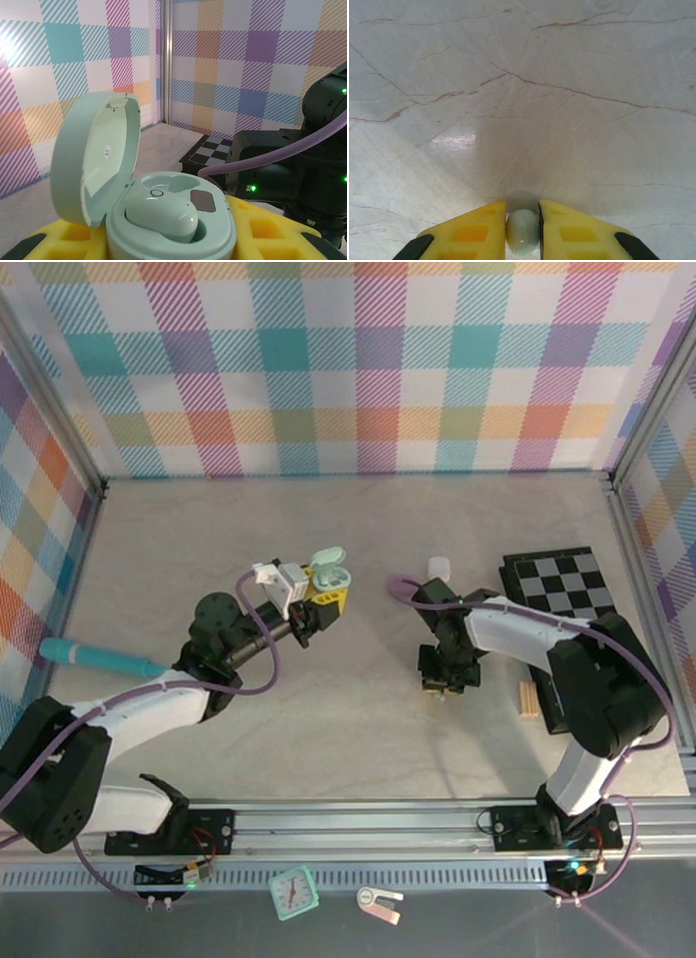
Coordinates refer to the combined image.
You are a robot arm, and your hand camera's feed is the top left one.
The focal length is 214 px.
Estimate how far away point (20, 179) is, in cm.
49.0
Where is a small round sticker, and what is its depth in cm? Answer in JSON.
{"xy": [107, 153], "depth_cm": 8.5}
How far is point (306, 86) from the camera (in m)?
0.60
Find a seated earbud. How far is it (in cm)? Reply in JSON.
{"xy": [162, 214], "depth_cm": 5.7}
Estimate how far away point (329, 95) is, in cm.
18.8
